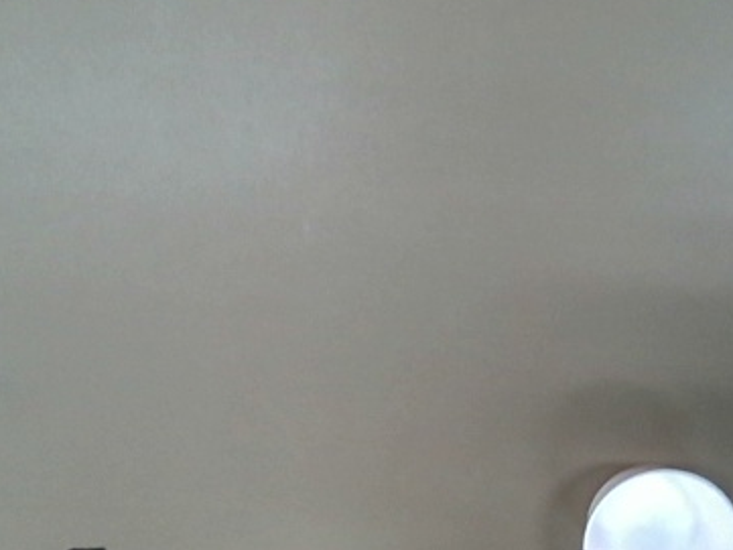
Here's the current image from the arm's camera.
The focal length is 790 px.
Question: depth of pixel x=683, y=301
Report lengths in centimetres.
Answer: 59.4 centimetres.

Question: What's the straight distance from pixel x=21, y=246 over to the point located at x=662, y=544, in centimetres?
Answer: 55.8 centimetres.

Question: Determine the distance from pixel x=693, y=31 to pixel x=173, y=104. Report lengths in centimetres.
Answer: 39.4 centimetres.

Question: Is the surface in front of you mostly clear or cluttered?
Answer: It is mostly clear.

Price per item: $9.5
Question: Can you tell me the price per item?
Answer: $9.5 per item

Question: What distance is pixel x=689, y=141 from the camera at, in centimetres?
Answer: 58.3 centimetres.

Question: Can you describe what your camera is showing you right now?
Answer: I see a plain grey-brown surface that fills most of the view. A white, round-topped object is partly visible in the bottom right corner, and a tiny dark bit of something shows at the bottom edge on the left.

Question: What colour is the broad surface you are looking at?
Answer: It is a dull grey-brown.

